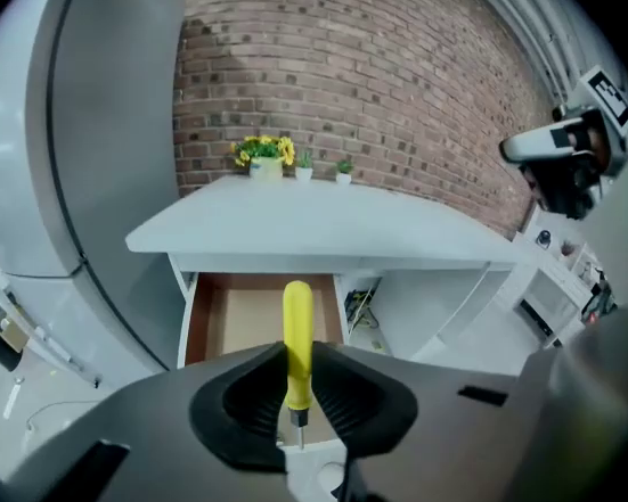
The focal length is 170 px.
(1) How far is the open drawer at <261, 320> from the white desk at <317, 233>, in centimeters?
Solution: 25.3 cm
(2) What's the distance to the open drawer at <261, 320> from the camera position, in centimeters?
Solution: 35.8 cm
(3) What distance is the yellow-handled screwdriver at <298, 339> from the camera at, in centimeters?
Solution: 9.9 cm
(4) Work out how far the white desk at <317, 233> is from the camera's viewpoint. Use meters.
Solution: 0.230 m
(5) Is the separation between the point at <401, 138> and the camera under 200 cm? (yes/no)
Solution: Yes
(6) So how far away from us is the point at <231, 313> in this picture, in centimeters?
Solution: 35.1 cm
